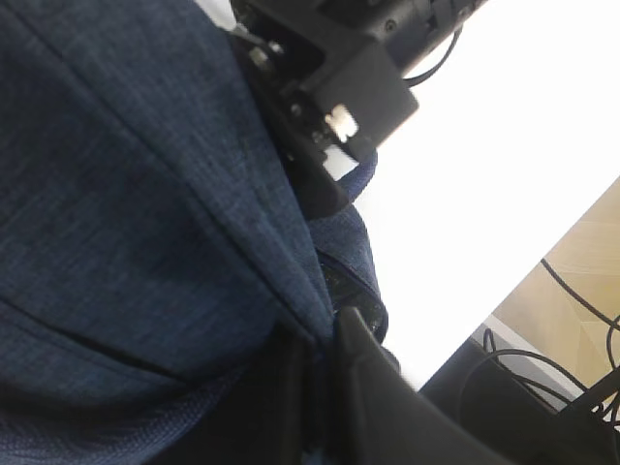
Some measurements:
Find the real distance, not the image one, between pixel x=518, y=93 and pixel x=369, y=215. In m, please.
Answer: 0.158m
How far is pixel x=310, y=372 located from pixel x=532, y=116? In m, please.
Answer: 0.355m
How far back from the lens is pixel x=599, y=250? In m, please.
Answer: 1.495m
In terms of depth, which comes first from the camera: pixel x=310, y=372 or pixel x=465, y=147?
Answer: pixel x=310, y=372
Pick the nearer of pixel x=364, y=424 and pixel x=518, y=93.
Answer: pixel x=364, y=424
